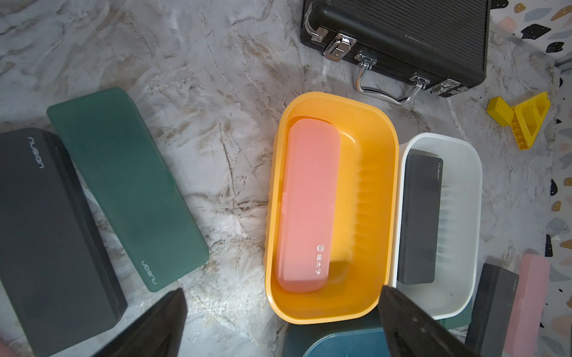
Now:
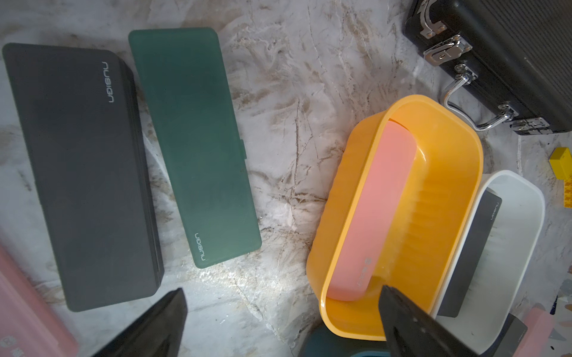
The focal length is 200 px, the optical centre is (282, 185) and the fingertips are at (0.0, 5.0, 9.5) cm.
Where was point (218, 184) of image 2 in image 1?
[155, 214]
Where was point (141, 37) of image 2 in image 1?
[58, 110]
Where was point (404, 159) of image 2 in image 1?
[328, 147]
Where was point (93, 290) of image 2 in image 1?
[57, 335]
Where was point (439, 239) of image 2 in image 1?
[381, 211]
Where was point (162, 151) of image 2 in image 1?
[96, 198]
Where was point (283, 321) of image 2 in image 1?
[257, 326]
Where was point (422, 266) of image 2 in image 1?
[374, 240]
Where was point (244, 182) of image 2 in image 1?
[181, 206]
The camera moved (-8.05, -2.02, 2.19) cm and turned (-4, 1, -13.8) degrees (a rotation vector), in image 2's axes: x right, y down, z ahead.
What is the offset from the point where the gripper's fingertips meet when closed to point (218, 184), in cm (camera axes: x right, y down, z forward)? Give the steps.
Same point in image 1: (155, 214)
Lens distortion: small
Without the rotation = (155, 214) rotated by (4, -1, 13.8) degrees = (149, 169)
Shift in x = 149 - 218 = -69 px
Pixels from centre = 149 - 282 = -133 px
Depth = (focal length * move right - pixels from centre * move ahead) / shift = (200 * (-8.05) - (-133) * 2.19) / (-69) = (-1610 - (-291.27)) / (-69) = -1318.73 / (-69) = 19.1 cm
Right of the camera = (x - centre x) * depth / focal length = (218 - 282) * 19.1 / 200 = -6.1 cm
Down from the camera = (y - centre y) * depth / focal length = (184 - 185) * 19.1 / 200 = -0.1 cm
Offset = (right, down, depth) - fingertips = (-6.1, -0.1, 19.1) - (0.0, 5.0, 9.5) = (-6.1, -5.1, 9.6) cm
Would the fingertips close on that exact spot? no
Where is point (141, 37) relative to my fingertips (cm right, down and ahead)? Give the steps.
Same point in image 1: (58, 110)
Lens distortion: small
Without the rotation = (58, 110) rotated by (4, -1, 13.8) degrees = (69, 36)
Shift in x = 69 - 141 = -72 px
Pixels from centre = 69 - 282 = -213 px
Depth = (focal length * move right - pixels from centre * move ahead) / shift = (200 * (-8.05) - (-213) * 2.19) / (-72) = (-1610 - (-466.47)) / (-72) = -1143.53 / (-72) = 15.9 cm
Right of the camera ≈ -11.2 cm
Down from the camera ≈ -11.1 cm
Offset = (right, down, depth) - fingertips = (-11.2, -11.1, 15.9) - (0.0, 5.0, 9.5) = (-11.2, -16.1, 6.4) cm
Would the fingertips close on that exact spot? no
